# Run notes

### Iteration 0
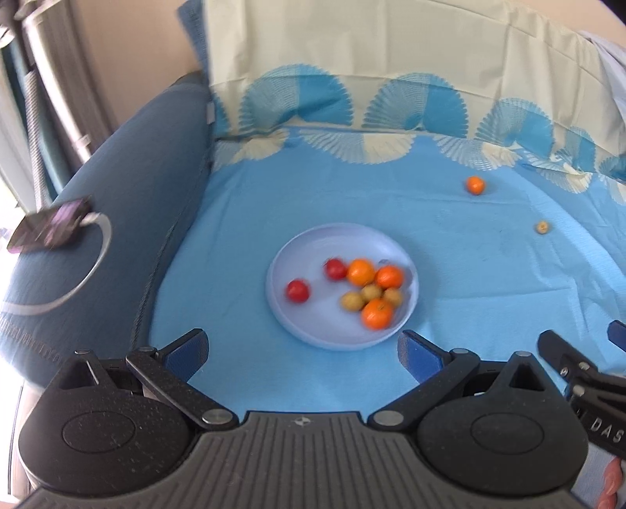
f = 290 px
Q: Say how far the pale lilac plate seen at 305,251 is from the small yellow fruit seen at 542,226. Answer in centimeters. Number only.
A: 46.4
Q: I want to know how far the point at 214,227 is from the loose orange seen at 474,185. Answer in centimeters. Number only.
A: 48.8
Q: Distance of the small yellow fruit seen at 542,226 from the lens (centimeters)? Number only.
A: 42.5

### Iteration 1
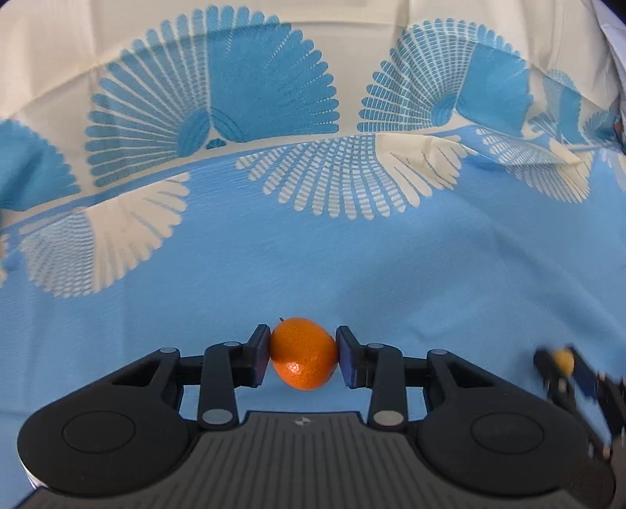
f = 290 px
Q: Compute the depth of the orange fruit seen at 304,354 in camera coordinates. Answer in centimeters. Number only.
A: 12.6
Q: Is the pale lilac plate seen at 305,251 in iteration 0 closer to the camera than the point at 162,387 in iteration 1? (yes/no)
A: no

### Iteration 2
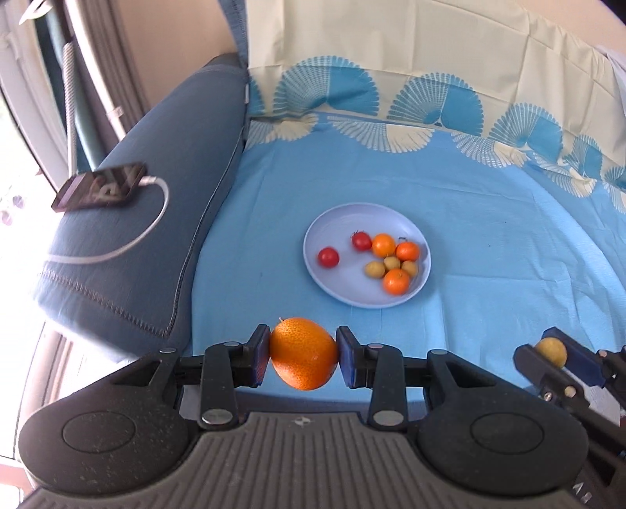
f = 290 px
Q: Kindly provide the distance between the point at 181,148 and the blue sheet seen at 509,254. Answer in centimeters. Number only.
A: 59.6

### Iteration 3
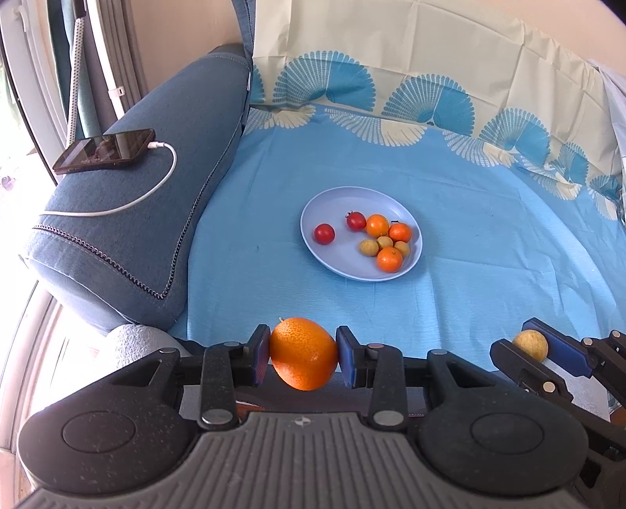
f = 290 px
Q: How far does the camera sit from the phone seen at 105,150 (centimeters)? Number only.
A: 30.1

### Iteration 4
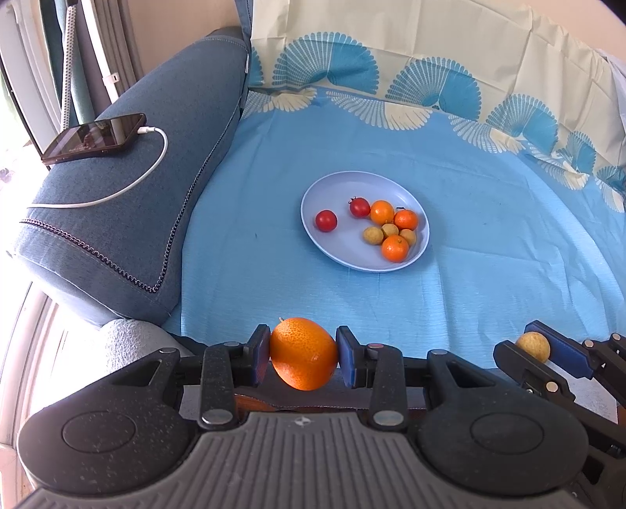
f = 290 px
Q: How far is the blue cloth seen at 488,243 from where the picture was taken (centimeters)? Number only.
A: 43.1
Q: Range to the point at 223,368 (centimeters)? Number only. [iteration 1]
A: 8.3

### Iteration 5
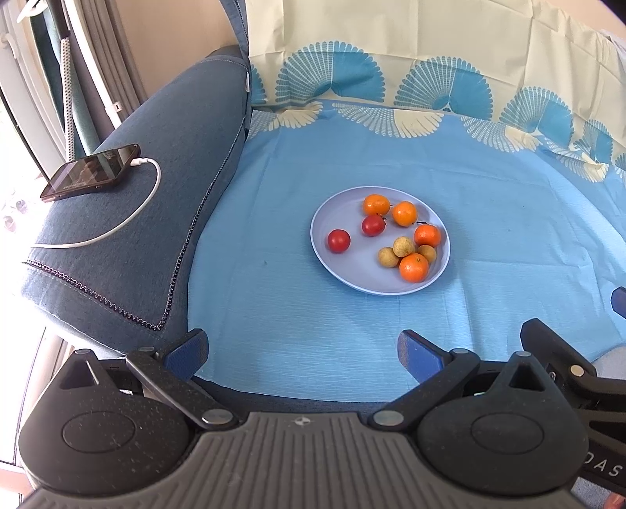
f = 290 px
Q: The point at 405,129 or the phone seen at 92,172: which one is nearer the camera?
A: phone seen at 92,172
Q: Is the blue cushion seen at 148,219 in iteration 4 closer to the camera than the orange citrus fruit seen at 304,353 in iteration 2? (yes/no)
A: no
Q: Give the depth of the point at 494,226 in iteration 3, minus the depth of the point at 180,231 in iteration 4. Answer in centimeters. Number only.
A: 13.0
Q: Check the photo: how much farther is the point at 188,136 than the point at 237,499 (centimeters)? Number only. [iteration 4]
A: 34.4
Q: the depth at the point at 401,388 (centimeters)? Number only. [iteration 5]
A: 28.8
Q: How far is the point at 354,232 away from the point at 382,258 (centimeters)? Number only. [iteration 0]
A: 5.8
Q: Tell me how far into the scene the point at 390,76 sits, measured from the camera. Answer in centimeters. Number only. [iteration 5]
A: 55.3
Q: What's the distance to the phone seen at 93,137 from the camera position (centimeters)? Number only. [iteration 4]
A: 27.4
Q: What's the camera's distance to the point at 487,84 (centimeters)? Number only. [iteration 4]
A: 54.7
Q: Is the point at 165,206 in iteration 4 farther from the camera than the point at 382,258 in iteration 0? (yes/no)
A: no
